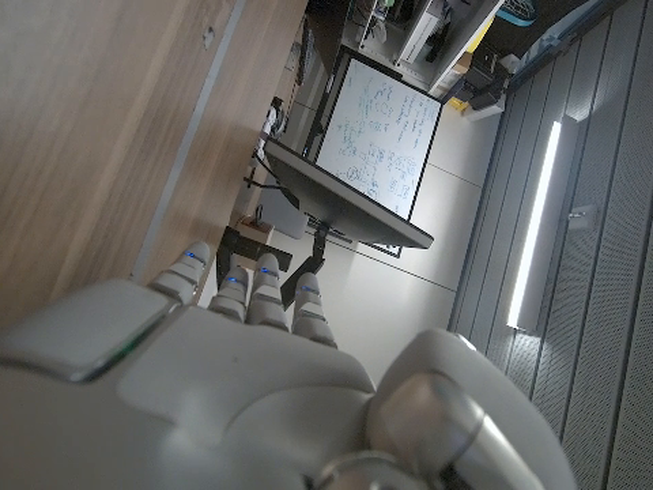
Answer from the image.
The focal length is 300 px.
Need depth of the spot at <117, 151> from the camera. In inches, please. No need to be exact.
7 in

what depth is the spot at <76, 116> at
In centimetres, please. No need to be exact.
15 cm

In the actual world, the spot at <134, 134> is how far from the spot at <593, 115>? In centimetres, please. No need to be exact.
232 cm

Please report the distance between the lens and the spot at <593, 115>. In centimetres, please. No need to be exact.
170 cm

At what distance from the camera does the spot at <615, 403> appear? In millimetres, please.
1154 mm

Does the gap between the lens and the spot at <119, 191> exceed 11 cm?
Yes

